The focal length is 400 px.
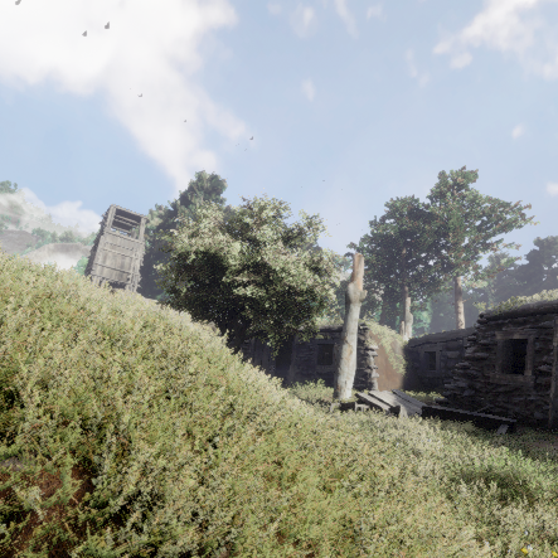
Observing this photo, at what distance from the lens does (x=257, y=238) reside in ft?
44.8

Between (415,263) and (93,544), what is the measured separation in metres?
30.4

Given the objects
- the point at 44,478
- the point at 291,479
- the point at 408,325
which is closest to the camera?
the point at 44,478

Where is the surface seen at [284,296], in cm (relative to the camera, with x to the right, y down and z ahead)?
(12, 61, 1303)

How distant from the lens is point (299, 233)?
49.4 ft

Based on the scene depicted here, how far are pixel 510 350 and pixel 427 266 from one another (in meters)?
20.1

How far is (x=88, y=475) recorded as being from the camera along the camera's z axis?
1.51 m

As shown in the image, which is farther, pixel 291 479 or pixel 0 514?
pixel 291 479

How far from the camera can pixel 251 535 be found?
156cm

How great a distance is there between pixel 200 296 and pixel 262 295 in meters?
3.06

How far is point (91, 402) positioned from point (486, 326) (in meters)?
11.5

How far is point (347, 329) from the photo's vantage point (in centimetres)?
1242

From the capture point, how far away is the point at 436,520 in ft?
7.03

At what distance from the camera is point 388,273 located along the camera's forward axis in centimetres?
3056

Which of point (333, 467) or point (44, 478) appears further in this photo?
point (333, 467)

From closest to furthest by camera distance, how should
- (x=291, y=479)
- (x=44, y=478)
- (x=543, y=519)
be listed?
(x=44, y=478), (x=291, y=479), (x=543, y=519)

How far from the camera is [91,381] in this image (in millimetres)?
1861

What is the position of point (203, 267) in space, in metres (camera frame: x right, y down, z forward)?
(-2.61, -0.34, 13.62)

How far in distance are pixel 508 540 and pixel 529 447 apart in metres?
4.14

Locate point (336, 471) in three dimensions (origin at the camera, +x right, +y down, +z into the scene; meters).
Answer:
(0.31, 1.07, 2.18)

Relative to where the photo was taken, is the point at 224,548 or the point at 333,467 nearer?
the point at 224,548

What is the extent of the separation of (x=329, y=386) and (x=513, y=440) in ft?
30.7

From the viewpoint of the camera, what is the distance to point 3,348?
1807 millimetres
